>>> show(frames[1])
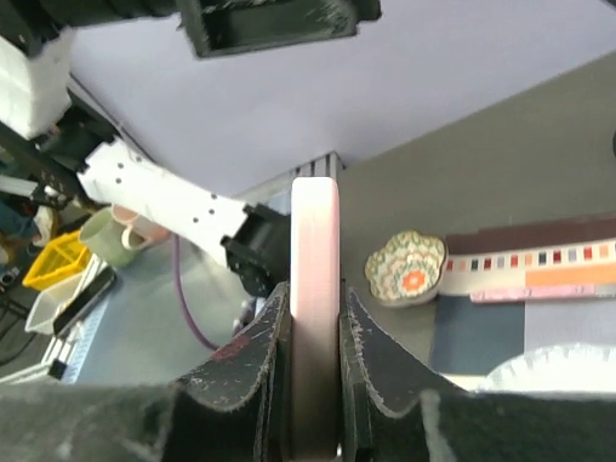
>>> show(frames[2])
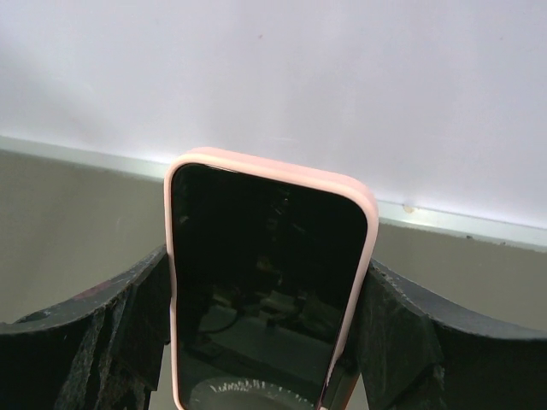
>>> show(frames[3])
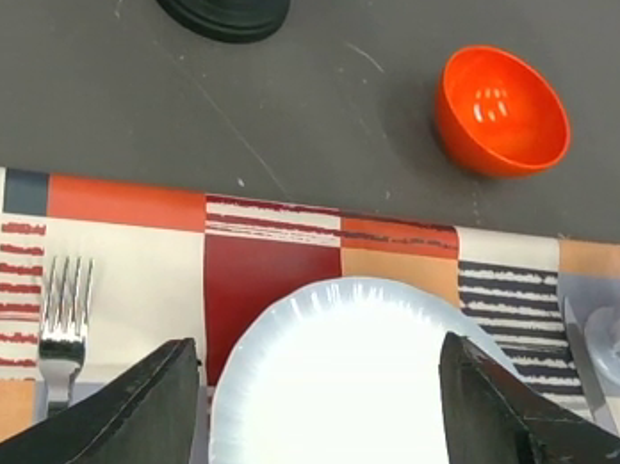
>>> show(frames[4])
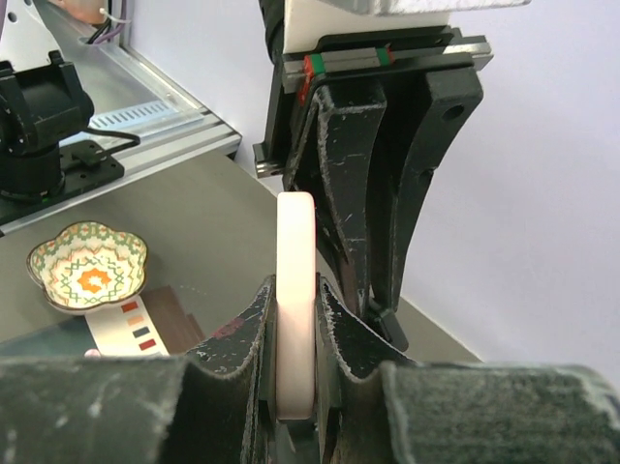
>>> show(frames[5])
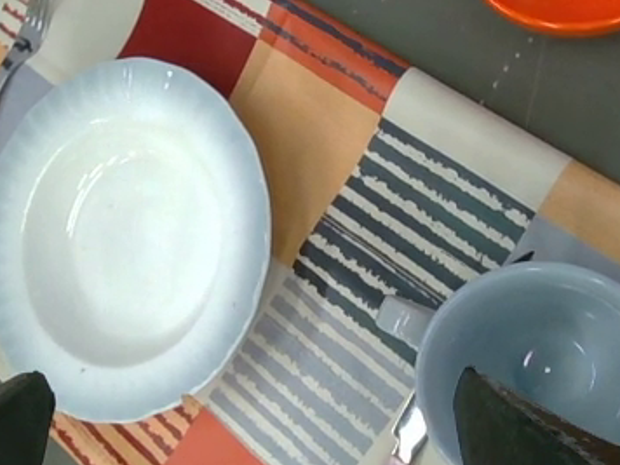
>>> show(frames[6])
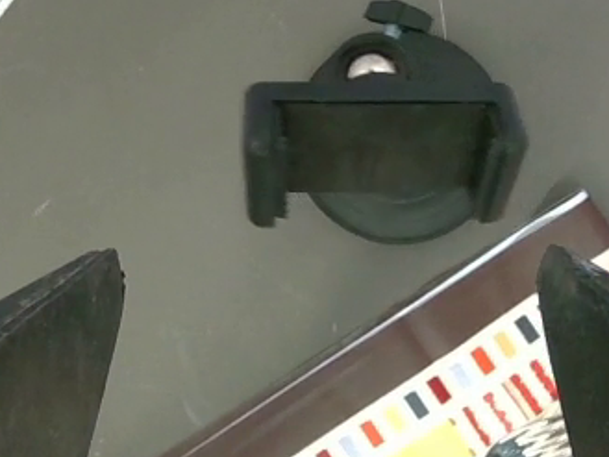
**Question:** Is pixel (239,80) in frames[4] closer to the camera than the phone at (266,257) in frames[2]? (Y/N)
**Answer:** N

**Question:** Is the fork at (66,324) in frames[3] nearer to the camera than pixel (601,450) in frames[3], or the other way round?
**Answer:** pixel (601,450) in frames[3]

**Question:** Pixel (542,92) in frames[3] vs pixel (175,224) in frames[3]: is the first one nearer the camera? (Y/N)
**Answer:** N

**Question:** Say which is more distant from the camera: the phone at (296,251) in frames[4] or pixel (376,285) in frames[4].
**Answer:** pixel (376,285) in frames[4]

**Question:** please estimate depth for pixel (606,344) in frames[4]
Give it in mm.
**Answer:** 469

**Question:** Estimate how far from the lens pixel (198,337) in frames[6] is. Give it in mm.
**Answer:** 399

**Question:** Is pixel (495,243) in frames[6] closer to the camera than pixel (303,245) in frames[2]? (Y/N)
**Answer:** N

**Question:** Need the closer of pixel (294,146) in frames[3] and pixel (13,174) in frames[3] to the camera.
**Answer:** pixel (13,174) in frames[3]

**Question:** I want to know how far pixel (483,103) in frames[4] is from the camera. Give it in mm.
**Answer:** 422

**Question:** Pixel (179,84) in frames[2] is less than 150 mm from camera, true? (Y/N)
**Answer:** N

